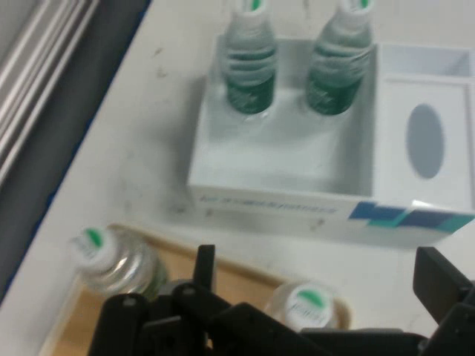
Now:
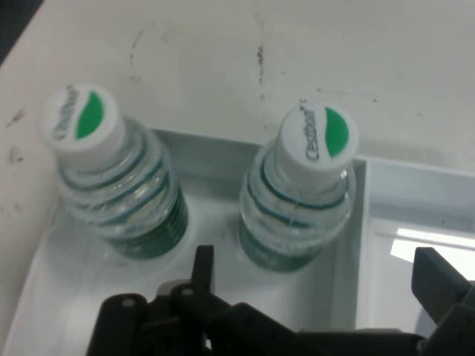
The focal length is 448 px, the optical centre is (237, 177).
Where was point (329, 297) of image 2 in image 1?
[357, 136]
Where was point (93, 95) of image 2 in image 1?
out of view
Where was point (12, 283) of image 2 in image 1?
[172, 140]
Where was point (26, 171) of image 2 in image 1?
[168, 82]
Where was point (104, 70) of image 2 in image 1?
[205, 21]
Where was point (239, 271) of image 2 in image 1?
[302, 126]
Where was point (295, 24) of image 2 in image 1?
out of view
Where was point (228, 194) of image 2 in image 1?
[291, 86]
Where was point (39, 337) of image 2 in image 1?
[202, 150]
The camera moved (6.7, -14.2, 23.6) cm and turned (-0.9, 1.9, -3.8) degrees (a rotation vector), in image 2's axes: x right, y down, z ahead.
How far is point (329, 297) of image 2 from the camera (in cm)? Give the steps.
Same point in image 1: (357, 136)
Lens distortion: small
With the camera's turn undone = (357, 136) rotated by (0.9, -1.9, 3.8) degrees = (344, 137)
Shift in y = 137 - 297 = -160 px
Pixels from centre = 137 - 177 = -40 px
Depth = (focal length * move down - pixels from centre * move ahead) / shift = (448 * (-14.2) - (-40) * 23.6) / (-160) = (-6361.6 - (-944)) / (-160) = -5417.6 / (-160) = 33.9 cm
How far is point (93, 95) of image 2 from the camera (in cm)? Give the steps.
Same point in image 1: out of view, so can't triangulate
Depth: about 18.2 cm
